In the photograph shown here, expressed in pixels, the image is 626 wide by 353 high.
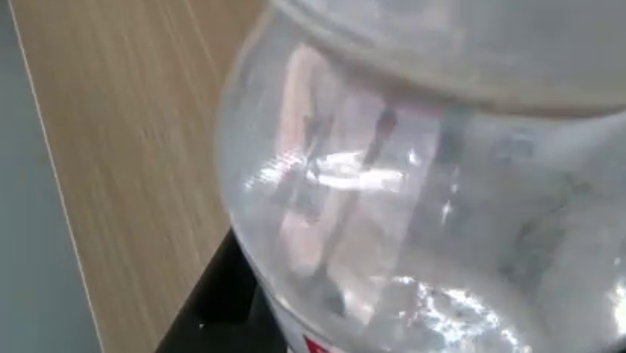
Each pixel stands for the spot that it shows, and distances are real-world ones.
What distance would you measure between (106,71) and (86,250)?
15.1cm

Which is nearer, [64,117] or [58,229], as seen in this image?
[64,117]

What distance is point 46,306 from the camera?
95.6 centimetres

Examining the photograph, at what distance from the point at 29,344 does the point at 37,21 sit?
0.70m

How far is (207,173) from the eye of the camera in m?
0.38

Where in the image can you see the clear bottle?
(466, 228)

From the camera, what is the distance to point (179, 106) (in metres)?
0.41

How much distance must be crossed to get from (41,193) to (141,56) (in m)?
0.77

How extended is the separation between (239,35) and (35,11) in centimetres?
16.5

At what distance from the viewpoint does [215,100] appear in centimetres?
41.0

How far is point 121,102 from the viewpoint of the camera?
0.40 meters

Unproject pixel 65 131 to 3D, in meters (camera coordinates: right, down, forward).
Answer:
(-0.179, -0.033, 0.389)

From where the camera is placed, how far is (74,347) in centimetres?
92.6

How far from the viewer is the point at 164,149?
38.6 centimetres

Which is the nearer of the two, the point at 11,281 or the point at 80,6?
the point at 80,6

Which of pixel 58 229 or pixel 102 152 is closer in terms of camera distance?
pixel 102 152

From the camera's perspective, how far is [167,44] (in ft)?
1.42

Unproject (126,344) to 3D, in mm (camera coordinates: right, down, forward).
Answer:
(-114, 104, 317)
